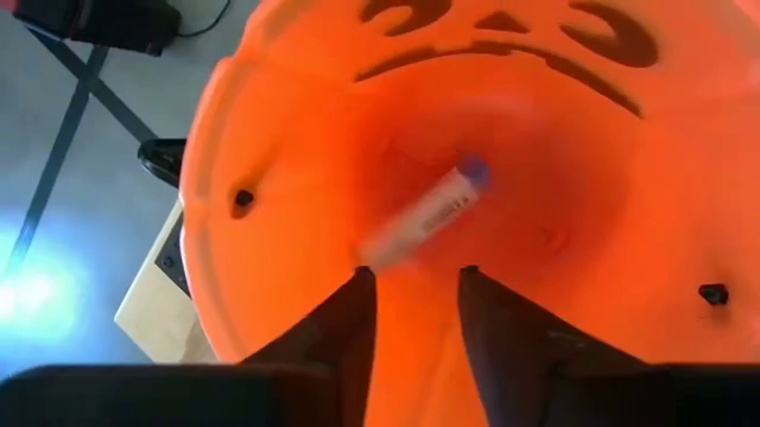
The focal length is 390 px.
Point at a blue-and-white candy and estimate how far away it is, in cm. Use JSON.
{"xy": [424, 214], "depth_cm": 22.6}
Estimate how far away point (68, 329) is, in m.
1.80
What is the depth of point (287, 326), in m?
0.16
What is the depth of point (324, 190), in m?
0.20
